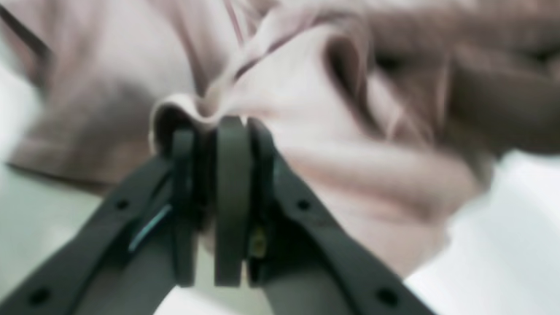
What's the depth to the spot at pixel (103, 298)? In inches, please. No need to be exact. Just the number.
3
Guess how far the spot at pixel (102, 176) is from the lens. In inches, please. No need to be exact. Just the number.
8
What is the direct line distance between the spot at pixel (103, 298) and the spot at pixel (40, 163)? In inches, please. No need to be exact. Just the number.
6
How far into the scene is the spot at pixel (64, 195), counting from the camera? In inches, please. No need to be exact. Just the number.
8
